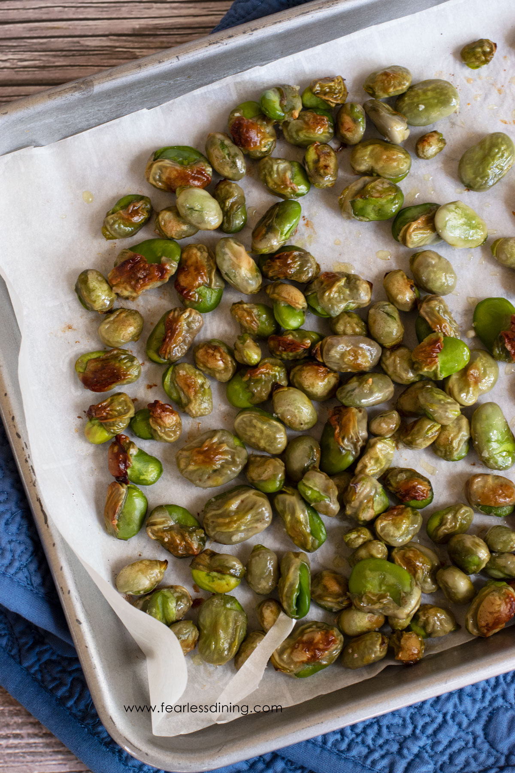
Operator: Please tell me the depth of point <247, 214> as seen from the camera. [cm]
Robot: 32.0 centimetres
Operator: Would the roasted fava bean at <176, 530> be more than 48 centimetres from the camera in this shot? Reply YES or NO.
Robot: NO
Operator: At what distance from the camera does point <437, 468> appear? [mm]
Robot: 316 millimetres
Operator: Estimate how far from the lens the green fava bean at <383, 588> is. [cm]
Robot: 29.1 centimetres
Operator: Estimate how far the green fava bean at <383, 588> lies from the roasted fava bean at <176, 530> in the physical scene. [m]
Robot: 0.079 metres
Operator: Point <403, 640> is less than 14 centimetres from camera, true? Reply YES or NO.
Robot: NO
